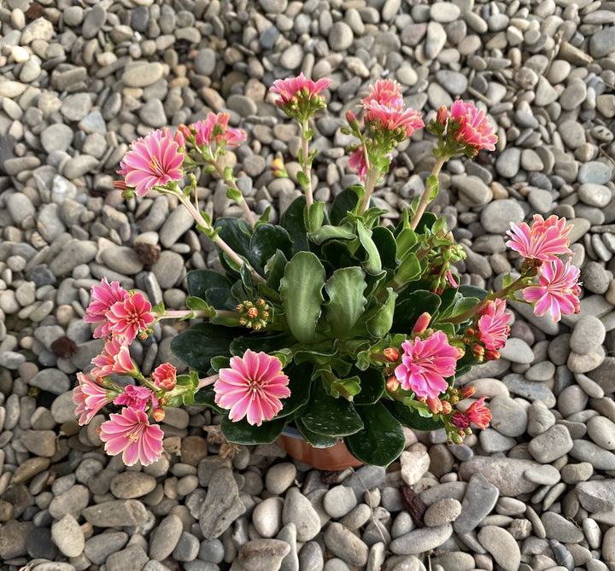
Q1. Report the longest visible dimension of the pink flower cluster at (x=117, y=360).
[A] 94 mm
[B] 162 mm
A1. A

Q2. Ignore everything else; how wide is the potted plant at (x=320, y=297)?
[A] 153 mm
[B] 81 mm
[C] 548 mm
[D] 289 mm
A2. D

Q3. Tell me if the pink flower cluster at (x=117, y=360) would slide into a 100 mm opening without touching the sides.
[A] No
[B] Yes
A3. B

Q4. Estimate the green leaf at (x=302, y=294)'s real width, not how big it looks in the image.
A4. 24 mm

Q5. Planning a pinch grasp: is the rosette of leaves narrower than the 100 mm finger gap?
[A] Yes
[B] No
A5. B

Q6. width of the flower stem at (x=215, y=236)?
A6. 4 mm

